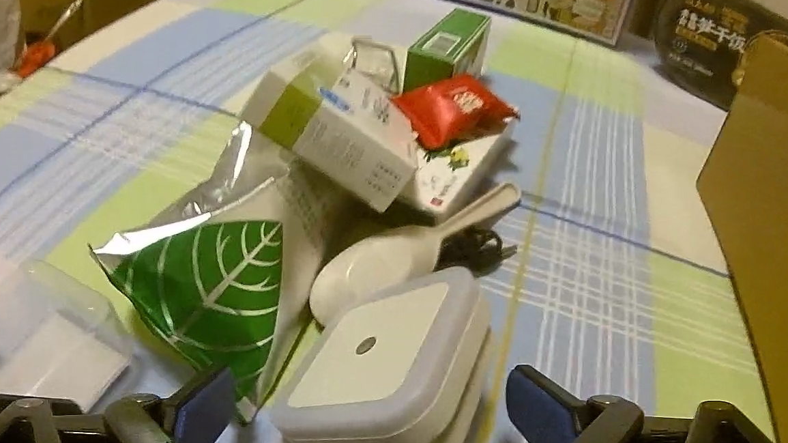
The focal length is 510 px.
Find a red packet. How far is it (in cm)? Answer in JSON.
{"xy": [454, 106], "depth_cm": 26.3}
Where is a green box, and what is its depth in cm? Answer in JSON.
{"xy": [451, 48], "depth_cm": 29.4}
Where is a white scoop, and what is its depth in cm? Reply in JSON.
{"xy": [372, 266], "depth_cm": 20.4}
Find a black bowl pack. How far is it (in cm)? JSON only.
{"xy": [707, 41], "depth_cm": 41.7}
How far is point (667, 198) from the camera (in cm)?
30.4
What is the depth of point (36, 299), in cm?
19.2
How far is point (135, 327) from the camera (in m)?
0.193
